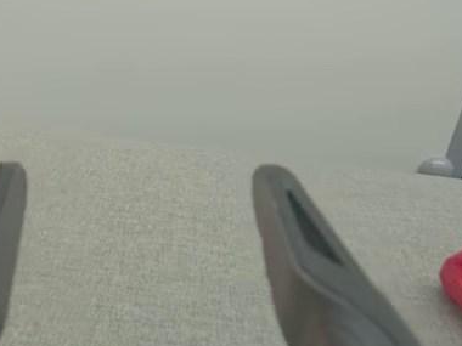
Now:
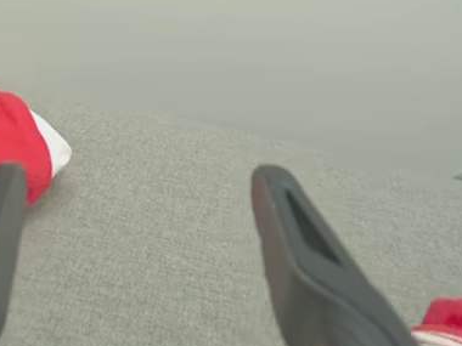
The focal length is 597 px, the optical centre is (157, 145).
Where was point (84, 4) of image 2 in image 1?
[27, 25]
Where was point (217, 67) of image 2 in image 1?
[170, 76]
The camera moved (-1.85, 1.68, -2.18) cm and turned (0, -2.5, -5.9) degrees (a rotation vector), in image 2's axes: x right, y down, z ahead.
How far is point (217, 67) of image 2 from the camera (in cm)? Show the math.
Same point in image 1: (170, 76)
Lens distortion: small
With the camera's turn undone = (170, 76) rotated by (0, 2.5, 5.9) degrees = (203, 79)
Shift in x = 203 - 217 = -14 px
Pixels from centre = 203 - 157 = 46 px
Depth = (focal length * move right - pixels from centre * move ahead) / shift = (597 * (-1.85) - 46 * (-2.18)) / (-14) = (-1104.45 - (-100.28)) / (-14) = -1004.17 / (-14) = 71.7 cm
